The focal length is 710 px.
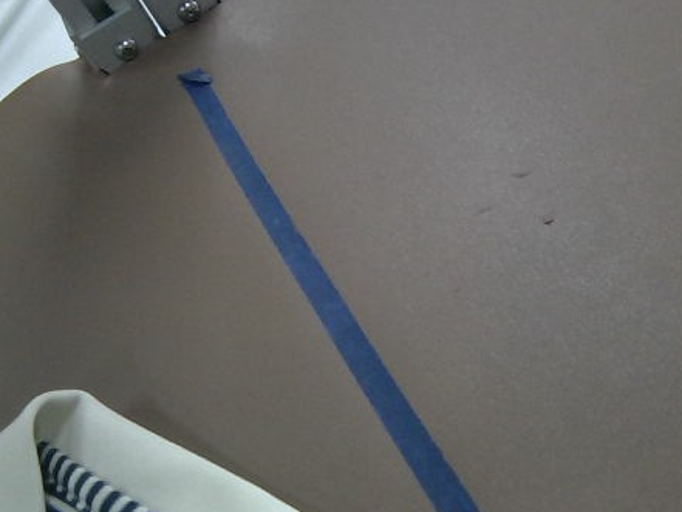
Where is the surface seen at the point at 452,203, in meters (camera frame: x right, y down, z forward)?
(0.038, -0.018, 0.246)

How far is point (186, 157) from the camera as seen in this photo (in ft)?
0.977

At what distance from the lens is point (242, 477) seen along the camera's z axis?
21.9 cm

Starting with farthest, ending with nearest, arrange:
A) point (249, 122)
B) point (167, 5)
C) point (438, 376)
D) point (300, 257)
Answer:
point (167, 5) > point (249, 122) > point (300, 257) > point (438, 376)

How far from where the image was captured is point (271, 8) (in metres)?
0.329

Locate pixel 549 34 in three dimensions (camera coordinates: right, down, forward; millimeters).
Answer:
(79, -83, 271)

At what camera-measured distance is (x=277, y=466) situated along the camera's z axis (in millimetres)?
217

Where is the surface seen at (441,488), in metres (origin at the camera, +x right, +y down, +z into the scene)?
(0.028, 0.065, 0.197)

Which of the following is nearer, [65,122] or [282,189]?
[282,189]

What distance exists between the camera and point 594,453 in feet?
0.621

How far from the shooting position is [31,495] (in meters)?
0.220

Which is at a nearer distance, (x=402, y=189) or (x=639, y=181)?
(x=639, y=181)

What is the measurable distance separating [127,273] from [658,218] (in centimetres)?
18.9

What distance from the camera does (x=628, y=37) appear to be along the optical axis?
25.9cm

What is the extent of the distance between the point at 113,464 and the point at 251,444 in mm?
43

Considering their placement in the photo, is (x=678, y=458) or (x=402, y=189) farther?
(x=402, y=189)

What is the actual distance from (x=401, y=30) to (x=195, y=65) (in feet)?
0.308

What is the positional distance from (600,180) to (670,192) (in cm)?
2.2

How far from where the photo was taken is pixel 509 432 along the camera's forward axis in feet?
0.654

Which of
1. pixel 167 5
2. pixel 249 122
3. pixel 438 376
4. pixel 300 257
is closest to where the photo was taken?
pixel 438 376

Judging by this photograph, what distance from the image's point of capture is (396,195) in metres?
0.255

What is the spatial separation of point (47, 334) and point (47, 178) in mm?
80
